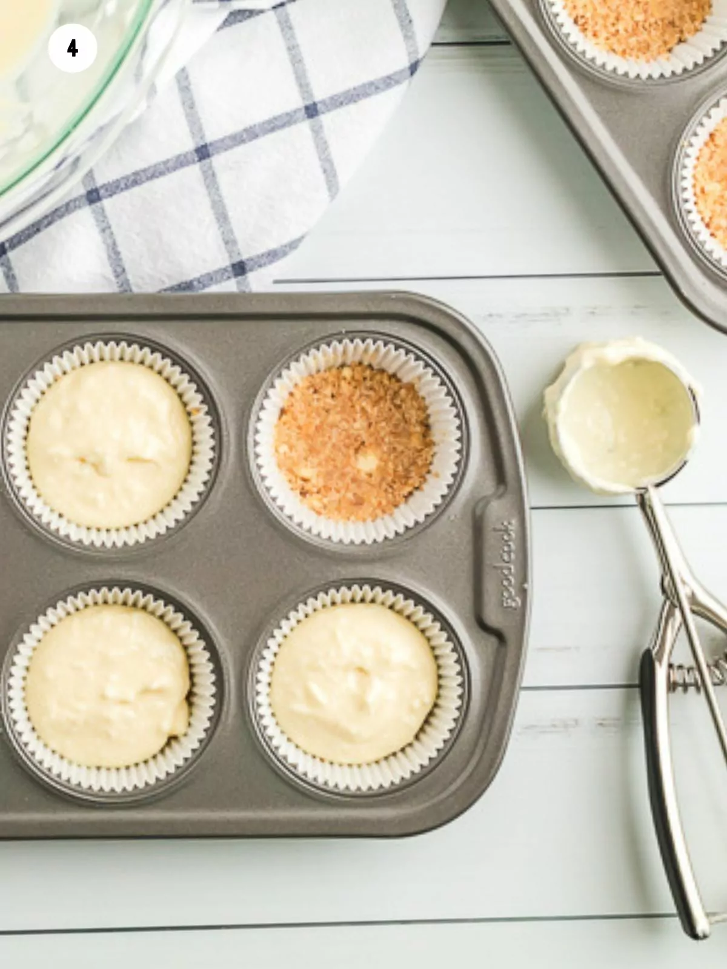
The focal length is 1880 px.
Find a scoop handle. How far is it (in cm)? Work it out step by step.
Location: (668, 799)
Edge pixels: (644, 653), (693, 938)
Span in pixels = √((693 − 644)² + (938 − 653)²) = 289 px
Real span ≈ 9.7 cm
Depth = focal length × real span ÷ span in pixels = 1880 × 9.7 ÷ 289 = 63.1 cm
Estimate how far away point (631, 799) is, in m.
0.649
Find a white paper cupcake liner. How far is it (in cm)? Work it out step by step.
Location: (403, 756)
Edge pixels: (287, 765), (446, 634)
Span in pixels = √((446 − 287)² + (765 − 634)²) = 206 px
Real span ≈ 6.8 cm
Depth = focal length × real span ÷ span in pixels = 1880 × 6.8 ÷ 206 = 62.1 cm
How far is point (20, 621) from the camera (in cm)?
60.3
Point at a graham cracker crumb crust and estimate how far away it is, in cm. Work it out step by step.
Location: (354, 443)
Edge pixels: (278, 418), (429, 468)
Span in pixels = √((429 − 278)² + (468 − 418)²) = 159 px
Real span ≈ 5.3 cm
Depth = focal length × real span ÷ span in pixels = 1880 × 5.3 ÷ 159 = 62.7 cm
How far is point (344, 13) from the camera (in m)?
0.621
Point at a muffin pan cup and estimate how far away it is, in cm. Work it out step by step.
Location: (438, 426)
Edge pixels: (254, 470), (460, 408)
Span in pixels = √((460 − 254)² + (470 − 408)²) = 215 px
Real span ≈ 7.0 cm
Depth = focal length × real span ÷ span in pixels = 1880 × 7.0 ÷ 215 = 61.2 cm
